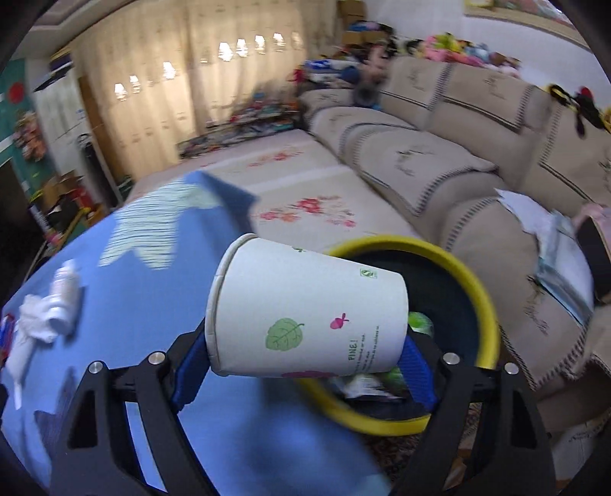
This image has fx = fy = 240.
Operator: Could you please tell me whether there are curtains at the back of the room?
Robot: Yes, there are.
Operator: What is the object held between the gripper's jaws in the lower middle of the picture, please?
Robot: A white paper cup.
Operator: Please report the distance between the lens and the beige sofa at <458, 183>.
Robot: 0.731m
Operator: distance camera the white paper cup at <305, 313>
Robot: 0.090m
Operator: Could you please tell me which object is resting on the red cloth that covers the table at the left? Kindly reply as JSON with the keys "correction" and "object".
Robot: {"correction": "The cloth at the left is blue, not red.", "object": "a white bottle"}
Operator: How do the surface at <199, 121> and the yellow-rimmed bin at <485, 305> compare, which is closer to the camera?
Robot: the yellow-rimmed bin at <485, 305>
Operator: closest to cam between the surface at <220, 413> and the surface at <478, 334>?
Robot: the surface at <220, 413>
